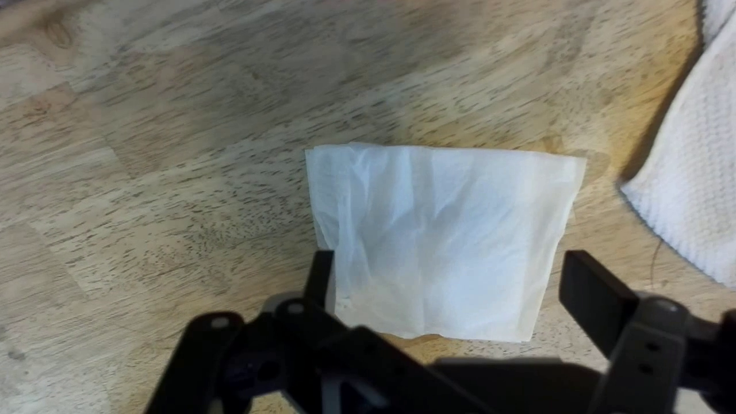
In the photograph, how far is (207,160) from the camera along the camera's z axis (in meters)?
0.262

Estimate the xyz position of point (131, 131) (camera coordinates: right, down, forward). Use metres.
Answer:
(-0.143, -0.047, 0.254)

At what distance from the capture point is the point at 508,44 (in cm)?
23.1

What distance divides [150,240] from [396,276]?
0.170 m

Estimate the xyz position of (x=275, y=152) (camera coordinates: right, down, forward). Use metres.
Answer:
(-0.057, -0.035, 0.259)

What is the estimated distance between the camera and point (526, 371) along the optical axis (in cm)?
9.2

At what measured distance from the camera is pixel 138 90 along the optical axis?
243 mm

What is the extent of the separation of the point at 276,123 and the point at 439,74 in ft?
0.325

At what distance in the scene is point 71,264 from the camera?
298mm

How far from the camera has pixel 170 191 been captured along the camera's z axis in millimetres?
272

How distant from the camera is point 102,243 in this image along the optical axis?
11.41 inches

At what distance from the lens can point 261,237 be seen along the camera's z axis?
28.6 centimetres

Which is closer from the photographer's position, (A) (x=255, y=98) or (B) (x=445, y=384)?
(B) (x=445, y=384)

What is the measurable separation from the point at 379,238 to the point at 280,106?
0.106 metres

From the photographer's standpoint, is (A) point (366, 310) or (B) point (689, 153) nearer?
(B) point (689, 153)

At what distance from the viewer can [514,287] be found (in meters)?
0.301

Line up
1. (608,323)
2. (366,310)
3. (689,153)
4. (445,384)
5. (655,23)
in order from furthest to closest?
(366,310) > (689,153) > (655,23) > (608,323) > (445,384)

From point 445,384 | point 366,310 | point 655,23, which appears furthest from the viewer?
point 366,310

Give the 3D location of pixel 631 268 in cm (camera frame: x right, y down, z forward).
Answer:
(18.4, 4.2, 29.5)

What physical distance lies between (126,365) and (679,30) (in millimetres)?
442

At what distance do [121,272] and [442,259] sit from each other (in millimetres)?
227

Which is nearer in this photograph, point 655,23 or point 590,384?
point 590,384

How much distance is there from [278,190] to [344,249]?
0.060 m
